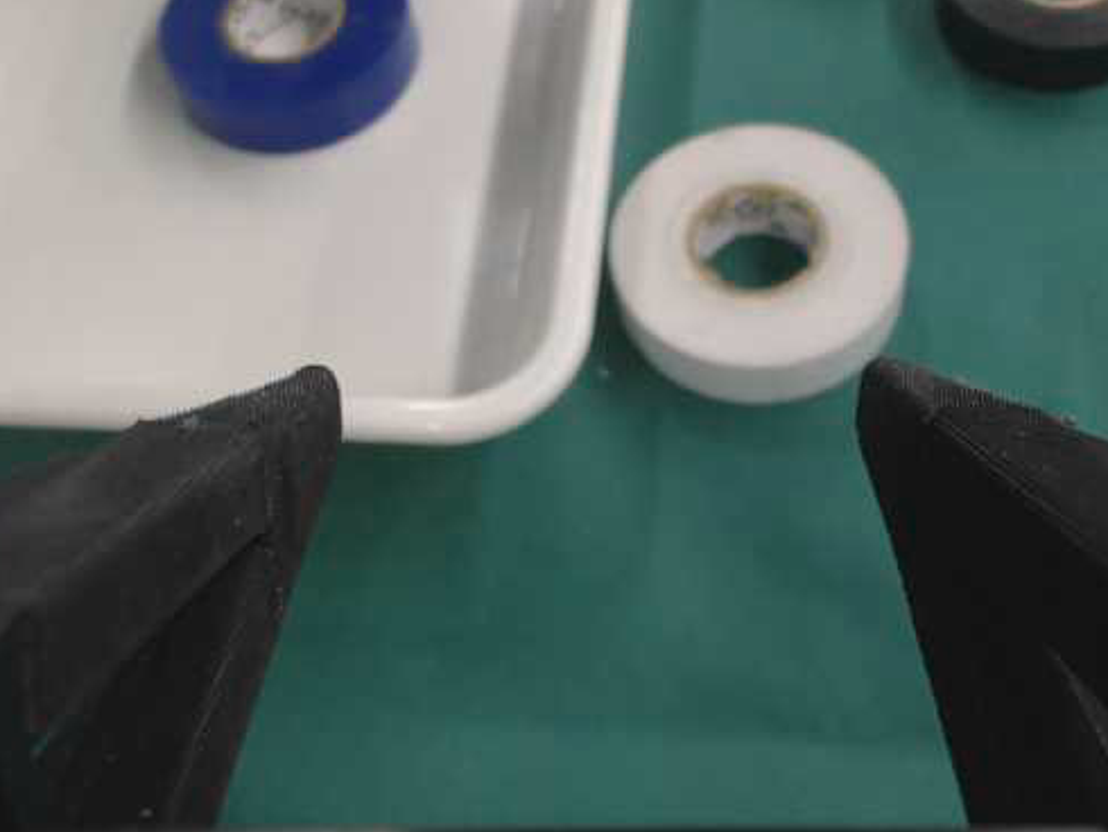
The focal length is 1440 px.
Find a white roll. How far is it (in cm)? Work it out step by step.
Location: (778, 342)
Edges: (622, 304), (904, 221)
Size in the image = √((904 − 622)² + (304 − 221)²) = 294 px
Real size ≈ 7.5 cm
Distance from the camera = focal length × real size / size in the image = 1440 × 7.5 / 294 = 36.7 cm
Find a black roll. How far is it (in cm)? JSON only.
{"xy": [1034, 37], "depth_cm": 39.6}
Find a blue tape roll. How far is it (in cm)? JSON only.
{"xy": [286, 37], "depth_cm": 43.9}
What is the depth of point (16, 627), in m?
0.091
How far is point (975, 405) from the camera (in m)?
0.142
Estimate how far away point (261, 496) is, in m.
0.138
